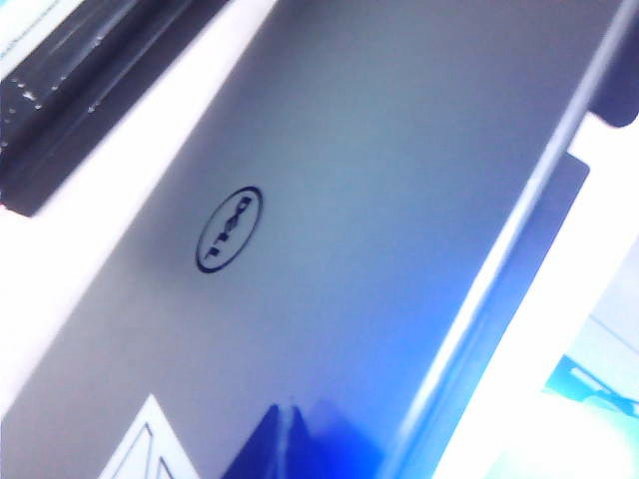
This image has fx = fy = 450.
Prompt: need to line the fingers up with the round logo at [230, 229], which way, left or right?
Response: Should be left.

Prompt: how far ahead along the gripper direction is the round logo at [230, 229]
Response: About 9.1 centimetres, forward only.

